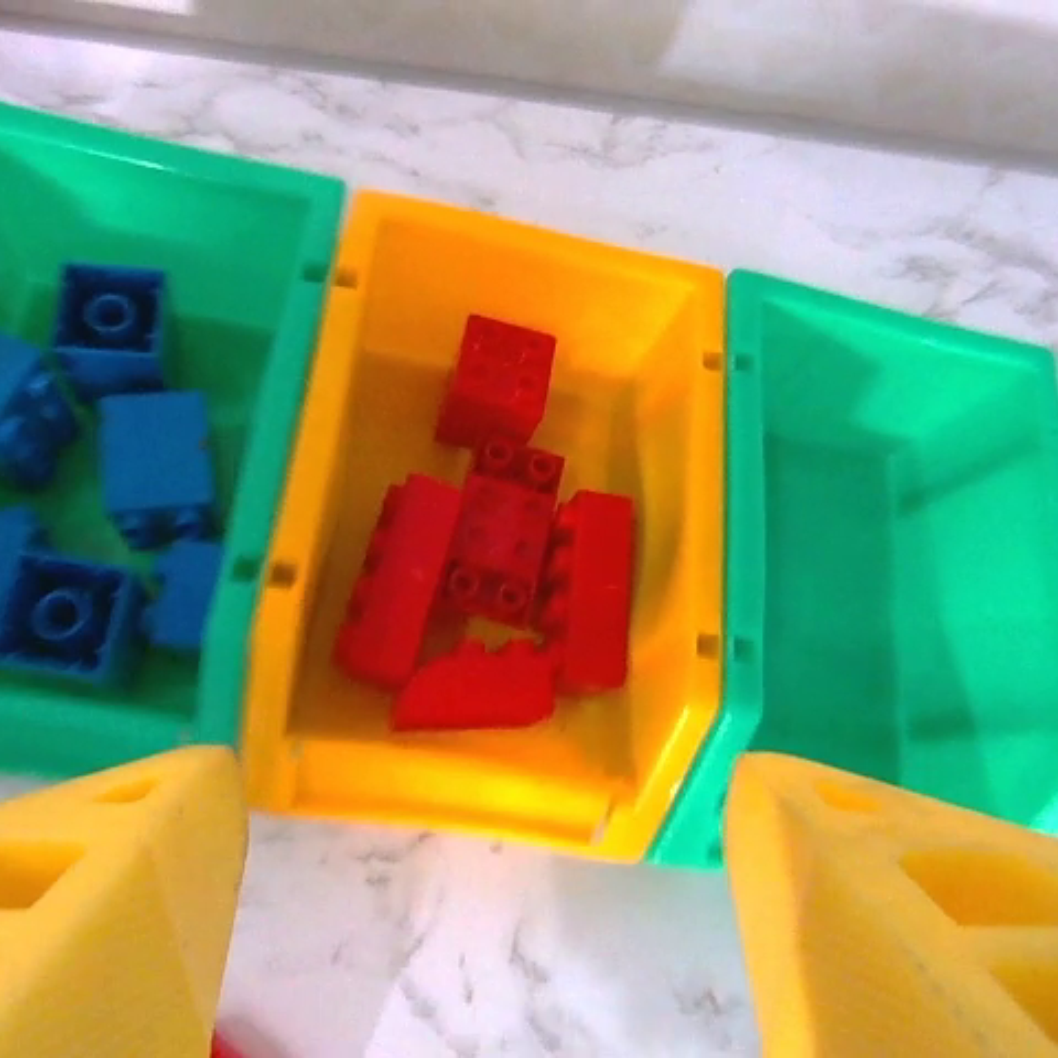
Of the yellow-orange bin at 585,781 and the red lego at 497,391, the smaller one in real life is the red lego.
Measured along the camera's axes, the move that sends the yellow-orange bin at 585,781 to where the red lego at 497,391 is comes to 2.5 centimeters to the left, 11.8 centimeters up and 3.7 centimeters forward.
